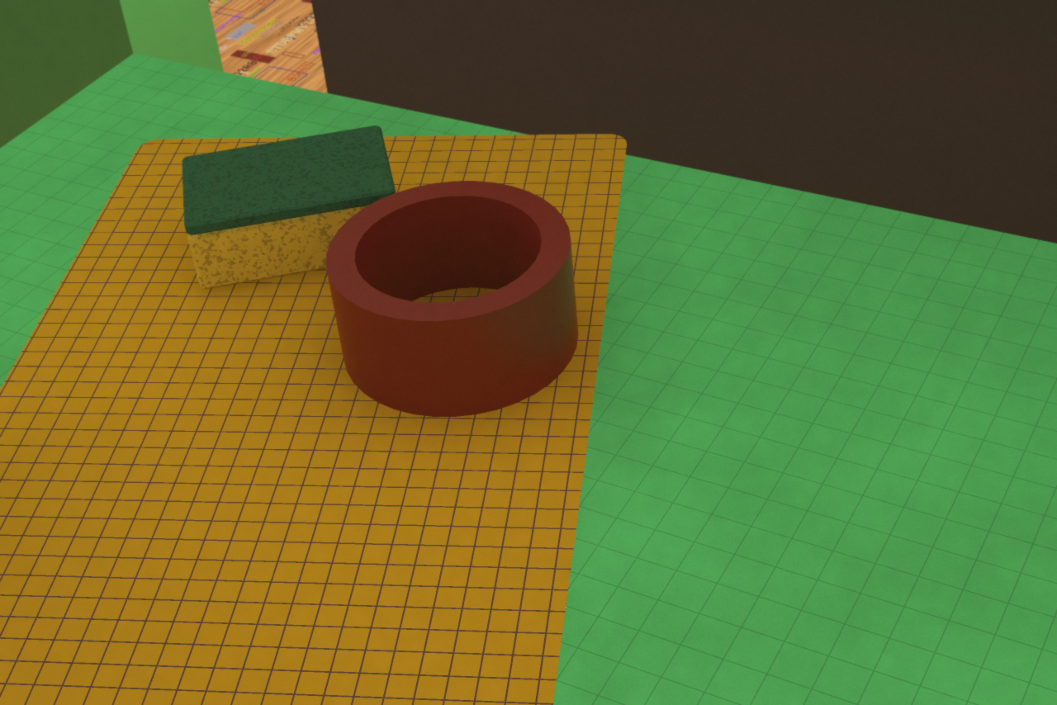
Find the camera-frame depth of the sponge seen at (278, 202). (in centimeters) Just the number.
73
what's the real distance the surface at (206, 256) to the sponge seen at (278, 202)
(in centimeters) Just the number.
4
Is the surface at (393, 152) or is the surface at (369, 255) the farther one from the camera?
surface at (393, 152)
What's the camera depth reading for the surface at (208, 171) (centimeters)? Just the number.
76
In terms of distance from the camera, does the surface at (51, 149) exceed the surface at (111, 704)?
yes
